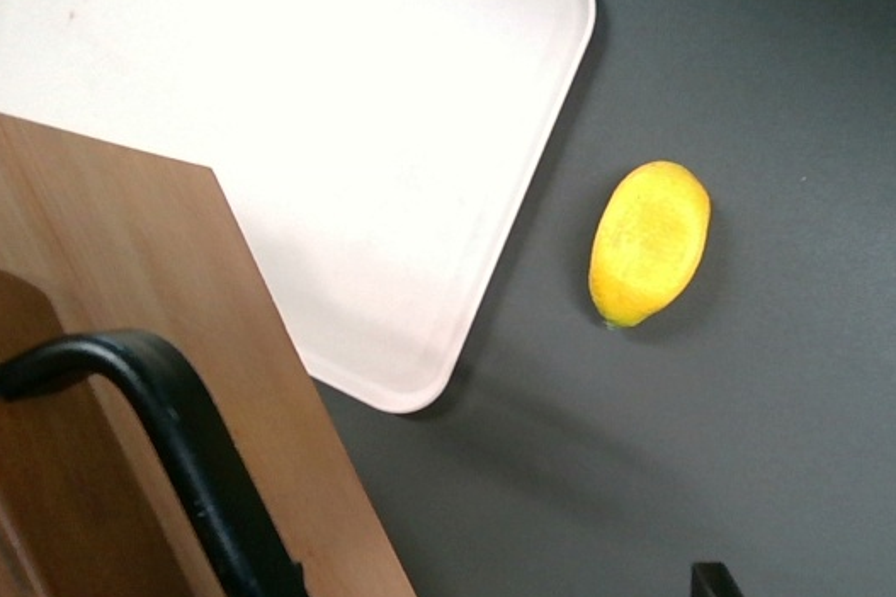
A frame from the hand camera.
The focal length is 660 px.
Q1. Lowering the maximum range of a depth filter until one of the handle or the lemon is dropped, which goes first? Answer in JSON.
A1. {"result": "the lemon"}

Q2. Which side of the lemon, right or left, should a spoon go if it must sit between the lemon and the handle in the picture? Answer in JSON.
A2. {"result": "left"}

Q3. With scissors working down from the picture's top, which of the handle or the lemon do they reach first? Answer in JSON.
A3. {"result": "the lemon"}

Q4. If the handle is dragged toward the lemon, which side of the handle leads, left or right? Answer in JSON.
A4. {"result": "right"}

